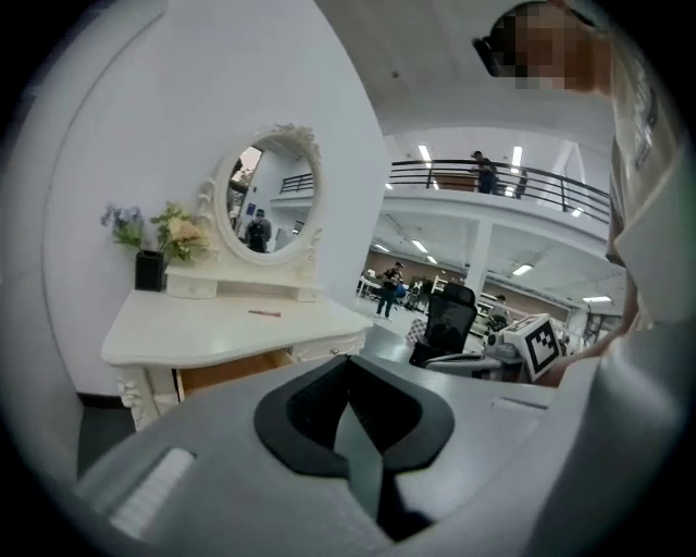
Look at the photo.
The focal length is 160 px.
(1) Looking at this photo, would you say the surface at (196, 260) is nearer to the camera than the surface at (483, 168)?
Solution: Yes
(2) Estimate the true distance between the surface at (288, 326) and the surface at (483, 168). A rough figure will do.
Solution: 4.4 meters
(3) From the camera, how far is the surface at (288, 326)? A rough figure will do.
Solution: 0.5 meters
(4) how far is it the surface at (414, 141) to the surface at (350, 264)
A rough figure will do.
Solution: 5.2 meters
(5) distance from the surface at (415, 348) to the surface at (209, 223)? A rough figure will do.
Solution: 1.7 meters
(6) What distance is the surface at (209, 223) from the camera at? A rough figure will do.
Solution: 0.5 meters
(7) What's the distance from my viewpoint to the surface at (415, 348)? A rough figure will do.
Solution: 1.4 meters
